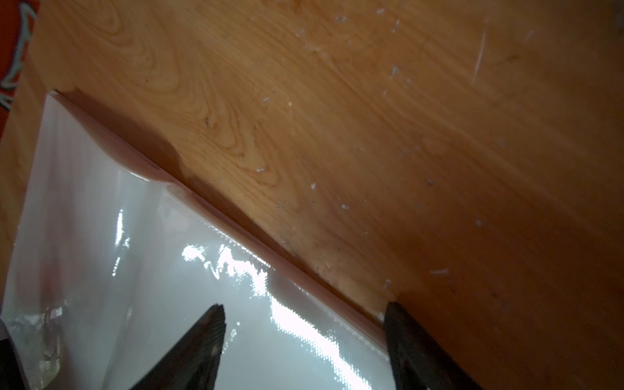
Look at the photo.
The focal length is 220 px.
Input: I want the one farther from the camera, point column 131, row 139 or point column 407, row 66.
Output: point column 131, row 139
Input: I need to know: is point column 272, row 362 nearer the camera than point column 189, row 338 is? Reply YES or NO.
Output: NO
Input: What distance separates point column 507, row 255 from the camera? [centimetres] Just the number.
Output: 8.4
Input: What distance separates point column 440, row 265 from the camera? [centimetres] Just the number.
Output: 9.2
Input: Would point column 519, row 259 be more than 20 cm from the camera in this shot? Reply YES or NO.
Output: NO
